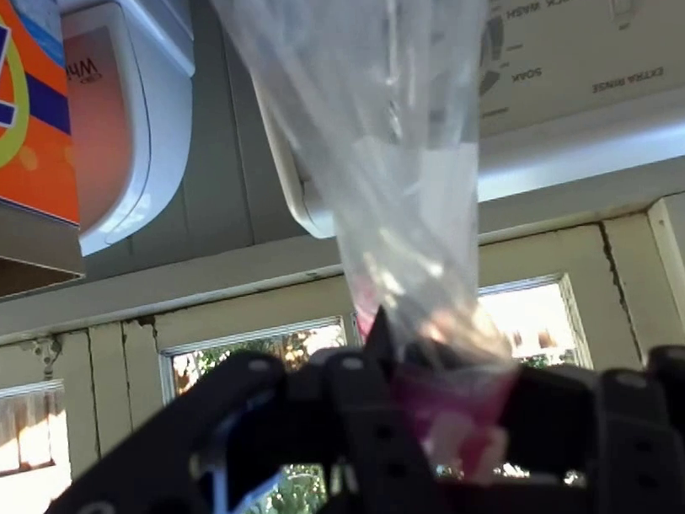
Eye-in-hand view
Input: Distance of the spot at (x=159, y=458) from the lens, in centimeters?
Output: 9.4 cm
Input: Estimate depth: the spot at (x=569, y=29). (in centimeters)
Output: 44.6 cm
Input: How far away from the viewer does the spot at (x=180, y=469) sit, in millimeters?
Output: 93 mm
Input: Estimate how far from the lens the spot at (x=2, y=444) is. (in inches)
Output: 31.9 in
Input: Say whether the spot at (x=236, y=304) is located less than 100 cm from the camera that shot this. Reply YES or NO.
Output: YES
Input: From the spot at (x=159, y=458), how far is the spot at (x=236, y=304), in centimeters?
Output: 67.8 cm
